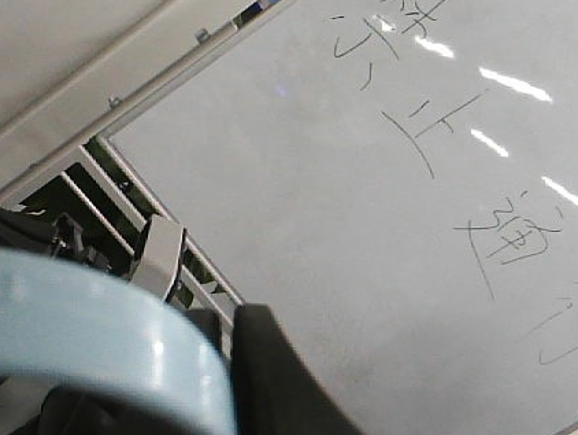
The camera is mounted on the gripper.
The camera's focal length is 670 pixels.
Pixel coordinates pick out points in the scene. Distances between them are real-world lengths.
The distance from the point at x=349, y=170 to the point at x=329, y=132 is 0.09 m.
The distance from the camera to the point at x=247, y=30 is 1.15 m.
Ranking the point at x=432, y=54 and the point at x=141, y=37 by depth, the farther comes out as the point at x=141, y=37.
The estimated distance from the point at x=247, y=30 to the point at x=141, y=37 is 0.37 m.
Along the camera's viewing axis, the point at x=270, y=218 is 1.29 m out.
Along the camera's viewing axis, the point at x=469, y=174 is 1.30 m out.
